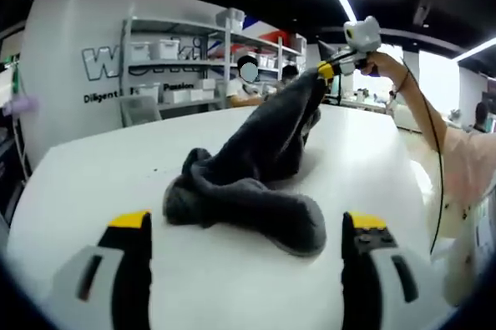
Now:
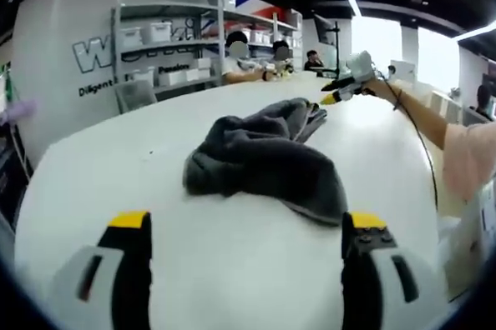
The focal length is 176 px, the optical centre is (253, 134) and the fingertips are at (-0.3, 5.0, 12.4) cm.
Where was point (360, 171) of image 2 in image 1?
[354, 195]
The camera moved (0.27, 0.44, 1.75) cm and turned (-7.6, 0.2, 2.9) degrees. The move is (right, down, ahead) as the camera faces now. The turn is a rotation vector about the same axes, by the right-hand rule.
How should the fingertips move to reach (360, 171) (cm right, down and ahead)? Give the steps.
Same point in image 1: (354, 195)
Lens distortion: too large to triangulate
Depth ≈ 28.5 cm
Right of the camera ≈ 20.3 cm
Down from the camera ≈ 7.1 cm
From the fingertips = (right, down, depth) - fingertips = (20.3, 7.1, 28.5) - (-0.3, 5.0, 12.4) = (20.6, 2.1, 16.1) cm
Between the fingers? no
